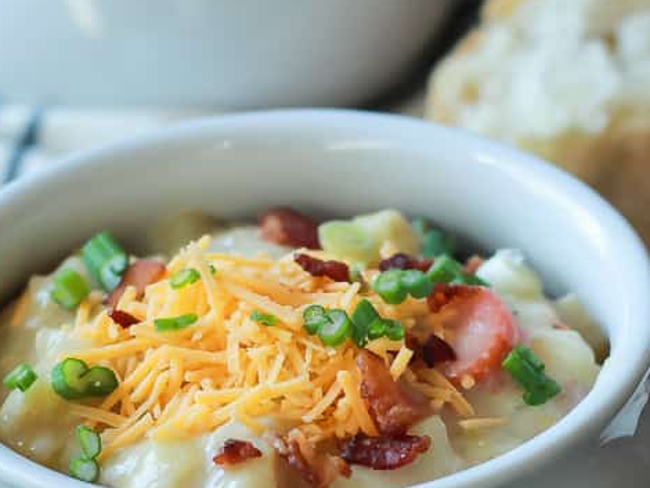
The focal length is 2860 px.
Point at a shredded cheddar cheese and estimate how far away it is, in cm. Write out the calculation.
Pixel: (242, 355)
Endpoints: (73, 353), (466, 400)
Span in the image = √((466 - 73)² + (400 - 353)²) = 396 px
True span ≈ 6.2 cm
Distance from the camera = focal length · true span / span in the image = 2860 · 6.2 / 396 = 44.8 cm
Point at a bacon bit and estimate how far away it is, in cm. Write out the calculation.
Pixel: (383, 449)
Endpoints: (339, 452), (430, 445)
Span in the image = √((430 - 339)² + (452 - 445)²) = 91 px
True span ≈ 1.4 cm
Distance from the camera = focal length · true span / span in the image = 2860 · 1.4 / 91 = 44.0 cm
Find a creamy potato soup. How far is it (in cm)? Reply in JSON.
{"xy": [275, 357], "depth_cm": 44.4}
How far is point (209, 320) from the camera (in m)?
0.453
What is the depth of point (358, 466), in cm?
43.4
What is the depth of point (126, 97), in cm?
62.3
